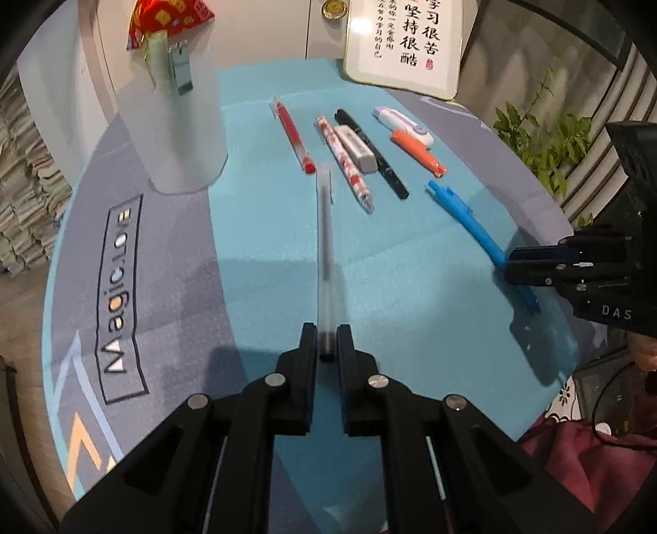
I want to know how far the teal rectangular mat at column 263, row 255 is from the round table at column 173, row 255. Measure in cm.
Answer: The distance is about 6.3 cm.
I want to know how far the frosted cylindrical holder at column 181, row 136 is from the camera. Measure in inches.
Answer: 5.1 in.
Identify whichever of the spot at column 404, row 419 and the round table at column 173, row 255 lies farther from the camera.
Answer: The round table at column 173, row 255.
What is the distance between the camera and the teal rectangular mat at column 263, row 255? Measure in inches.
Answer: About 5.9 in.
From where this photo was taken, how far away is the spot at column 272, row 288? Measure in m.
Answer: Roughly 0.141 m.
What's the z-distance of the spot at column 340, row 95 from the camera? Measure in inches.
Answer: 10.7 in from the camera.
